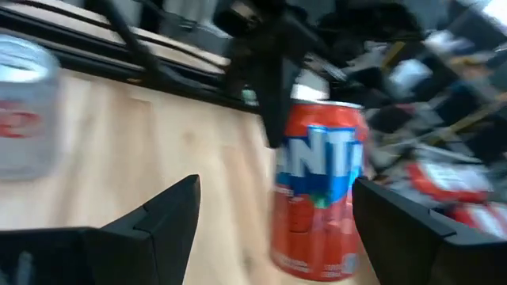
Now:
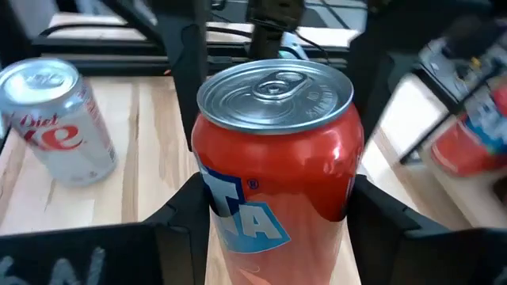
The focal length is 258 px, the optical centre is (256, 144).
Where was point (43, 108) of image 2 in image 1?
[3, 89]
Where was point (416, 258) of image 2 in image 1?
on the gripper
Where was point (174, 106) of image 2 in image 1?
[131, 115]
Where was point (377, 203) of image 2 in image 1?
on the gripper
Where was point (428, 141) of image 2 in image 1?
hidden
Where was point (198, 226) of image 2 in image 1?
on the gripper
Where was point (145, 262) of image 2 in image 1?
on the gripper
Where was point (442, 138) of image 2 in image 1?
hidden
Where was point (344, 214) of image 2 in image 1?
on the gripper
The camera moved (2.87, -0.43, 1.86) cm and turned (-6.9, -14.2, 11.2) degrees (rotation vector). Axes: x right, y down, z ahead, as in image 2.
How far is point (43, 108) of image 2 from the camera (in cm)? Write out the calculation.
Match in image 1: (3, 89)
Lens distortion: small
Corrected for the turn = (3, 89) rotated by (6.9, 14.2, -11.2) degrees = (95, 106)
Parallax in x = 95 - 43 = 52 px
Pixels from centre = 95 - 256 = -161 px
Depth = (focal length × move right - pixels from centre × move ahead) / parallax = (258 × 2.87 - (-161) × 1.86) / 52 = (740.46 - (-299.46)) / 52 = 1039.92 / 52 = 20.0 cm
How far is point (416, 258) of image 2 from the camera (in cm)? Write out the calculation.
Match in image 1: it moves with the camera, so can't triangulate
Depth by eye ≈ 5.7 cm
